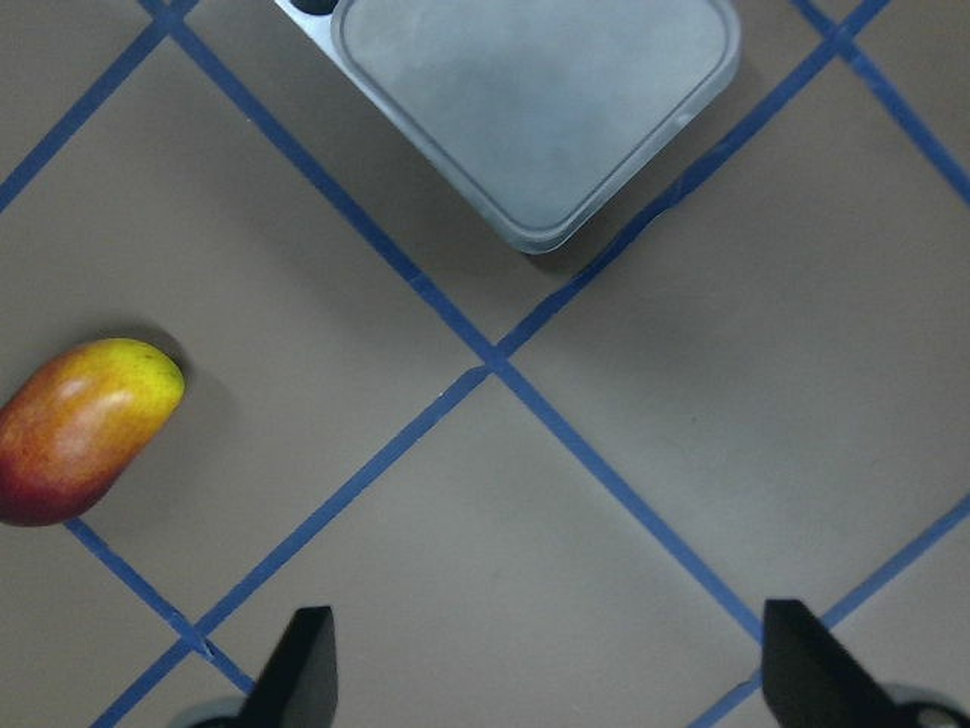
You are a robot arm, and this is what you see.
If the robot finishes with the bare platform near x=532, y=105 and moves on to the mango near x=84, y=431, is its sideways motion in the image to the left or right?
Left.

If I widen the canvas only on the side where the mango near x=84, y=431 lies relative to the gripper, do I extend the right or left edge?
Left.

Zoomed in at the bottom of this image and scrolling up, which of the bare platform near x=532, y=105 or the mango near x=84, y=431 comes into view first?
The mango.

